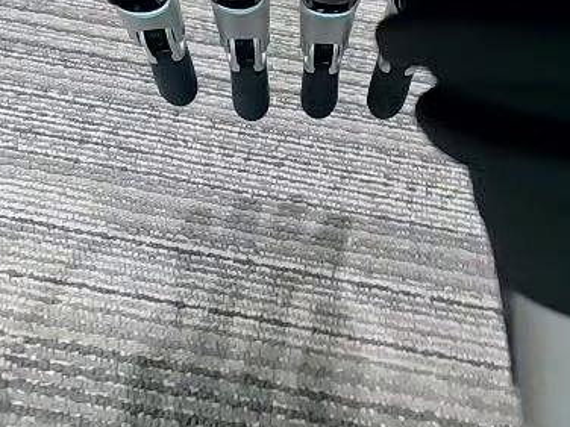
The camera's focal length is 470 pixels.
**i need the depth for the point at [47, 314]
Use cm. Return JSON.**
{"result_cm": 18.4}

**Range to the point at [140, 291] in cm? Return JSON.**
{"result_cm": 19.2}

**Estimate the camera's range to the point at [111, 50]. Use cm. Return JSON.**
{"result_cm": 26.0}

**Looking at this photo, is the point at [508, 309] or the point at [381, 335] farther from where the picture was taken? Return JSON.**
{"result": "point at [381, 335]"}

